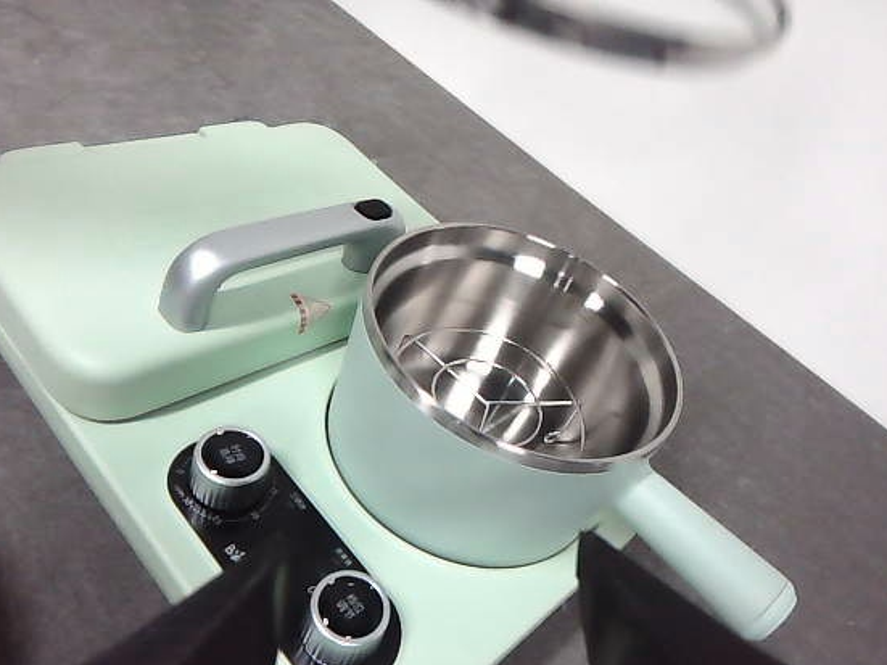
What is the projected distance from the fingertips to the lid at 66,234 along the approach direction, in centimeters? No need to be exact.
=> 26 centimeters in the pointing direction.
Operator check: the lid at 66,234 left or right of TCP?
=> Pretty sure it's left.
